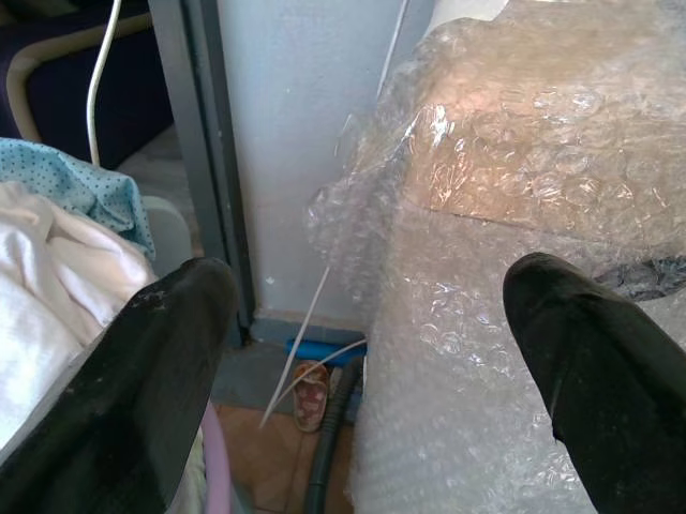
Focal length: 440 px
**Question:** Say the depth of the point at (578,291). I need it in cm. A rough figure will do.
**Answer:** Its depth is about 8cm.

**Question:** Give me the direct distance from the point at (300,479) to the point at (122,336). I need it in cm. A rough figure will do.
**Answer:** Just about 92cm.

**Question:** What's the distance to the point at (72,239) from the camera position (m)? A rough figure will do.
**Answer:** 0.26m or so.

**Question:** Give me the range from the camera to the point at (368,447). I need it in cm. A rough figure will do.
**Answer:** 31cm or so.

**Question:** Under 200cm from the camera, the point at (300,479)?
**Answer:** Yes.

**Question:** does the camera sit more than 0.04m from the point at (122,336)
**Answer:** Yes.

